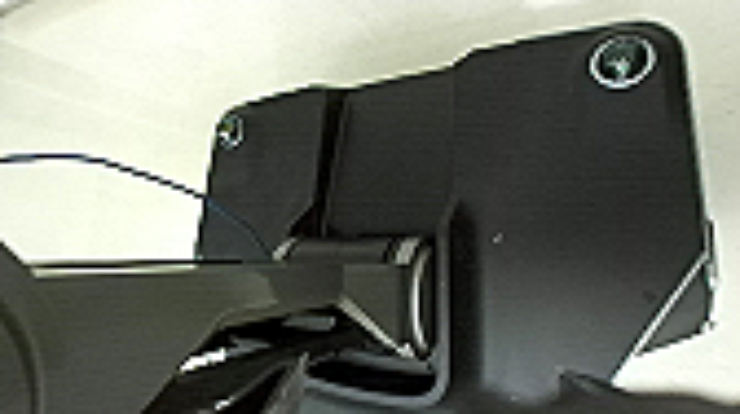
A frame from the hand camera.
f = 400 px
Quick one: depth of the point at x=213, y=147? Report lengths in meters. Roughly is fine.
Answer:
0.66 meters
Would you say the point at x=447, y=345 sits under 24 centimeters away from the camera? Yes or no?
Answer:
No
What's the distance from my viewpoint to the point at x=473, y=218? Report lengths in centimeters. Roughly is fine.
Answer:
43 centimeters
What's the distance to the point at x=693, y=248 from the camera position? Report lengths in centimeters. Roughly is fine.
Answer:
34 centimeters
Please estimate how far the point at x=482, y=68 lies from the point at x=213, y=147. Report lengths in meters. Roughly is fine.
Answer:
0.44 meters
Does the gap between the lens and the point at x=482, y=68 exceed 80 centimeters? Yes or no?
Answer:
No
